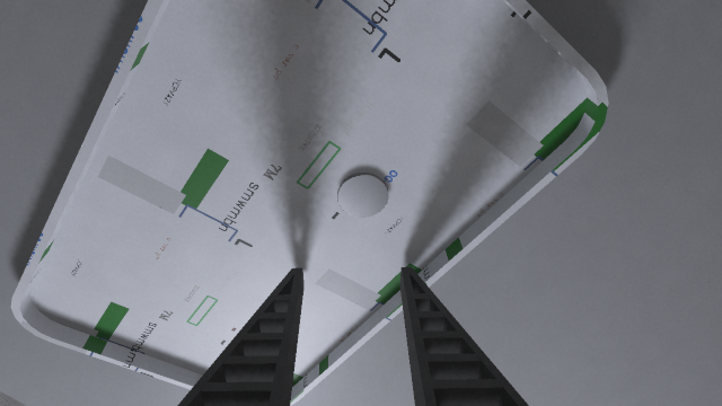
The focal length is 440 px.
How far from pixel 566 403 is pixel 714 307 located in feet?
0.30

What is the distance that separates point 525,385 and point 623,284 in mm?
81

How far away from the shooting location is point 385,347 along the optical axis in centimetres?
21.6

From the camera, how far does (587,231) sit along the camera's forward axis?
179 millimetres

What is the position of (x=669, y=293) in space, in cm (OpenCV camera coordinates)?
(14.3, 4.2, 20.2)

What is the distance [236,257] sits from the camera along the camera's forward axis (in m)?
0.17

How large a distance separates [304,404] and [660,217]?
19.5cm

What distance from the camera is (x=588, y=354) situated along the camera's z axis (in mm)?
226

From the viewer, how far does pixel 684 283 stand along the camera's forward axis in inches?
7.83

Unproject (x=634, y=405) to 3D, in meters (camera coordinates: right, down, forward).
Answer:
(0.160, 0.119, 0.256)

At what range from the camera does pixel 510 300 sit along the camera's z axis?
20.0 cm

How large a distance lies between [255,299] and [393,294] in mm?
59

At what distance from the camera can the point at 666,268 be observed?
193mm

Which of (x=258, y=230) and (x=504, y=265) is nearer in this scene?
(x=258, y=230)

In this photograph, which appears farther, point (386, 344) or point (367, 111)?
point (386, 344)

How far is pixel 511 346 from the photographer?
220 mm

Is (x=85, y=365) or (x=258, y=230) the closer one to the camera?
(x=258, y=230)

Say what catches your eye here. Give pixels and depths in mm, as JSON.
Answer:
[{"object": "coin", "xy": [362, 194], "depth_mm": 157}, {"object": "tray", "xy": [270, 157], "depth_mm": 149}]
